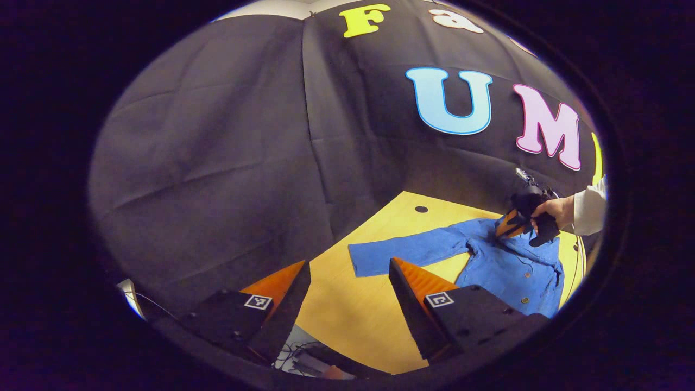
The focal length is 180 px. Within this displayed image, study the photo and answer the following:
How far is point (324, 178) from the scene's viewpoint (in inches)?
29.73

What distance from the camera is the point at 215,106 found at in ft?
1.237

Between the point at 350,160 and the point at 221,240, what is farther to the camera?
the point at 350,160

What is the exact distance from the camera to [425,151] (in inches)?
24.00

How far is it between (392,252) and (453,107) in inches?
22.84

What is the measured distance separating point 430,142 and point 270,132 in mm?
607

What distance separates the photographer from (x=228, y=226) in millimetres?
522

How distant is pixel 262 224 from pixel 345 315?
500mm

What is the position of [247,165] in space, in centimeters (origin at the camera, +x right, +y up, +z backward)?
(-35.3, 13.8, -53.3)

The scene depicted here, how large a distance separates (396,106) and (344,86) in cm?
26.9

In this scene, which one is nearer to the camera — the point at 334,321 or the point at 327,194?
the point at 334,321

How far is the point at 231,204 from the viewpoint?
1.698ft

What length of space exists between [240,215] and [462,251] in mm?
731

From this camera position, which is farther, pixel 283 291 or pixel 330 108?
pixel 330 108

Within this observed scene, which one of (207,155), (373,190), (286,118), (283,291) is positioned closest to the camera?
(283,291)

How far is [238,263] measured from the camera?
0.563 meters

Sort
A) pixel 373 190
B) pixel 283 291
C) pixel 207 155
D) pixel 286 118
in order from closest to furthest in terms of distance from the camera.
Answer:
1. pixel 283 291
2. pixel 207 155
3. pixel 286 118
4. pixel 373 190

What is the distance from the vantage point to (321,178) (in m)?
0.748

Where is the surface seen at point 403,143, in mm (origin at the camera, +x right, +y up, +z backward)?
(229, 260, -650)

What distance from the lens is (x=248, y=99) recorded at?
0.453 m

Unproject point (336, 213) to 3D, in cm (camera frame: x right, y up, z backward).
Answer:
(-5.0, -7.4, -84.4)

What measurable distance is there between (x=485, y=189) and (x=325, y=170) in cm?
67.9

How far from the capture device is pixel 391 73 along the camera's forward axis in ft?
1.614
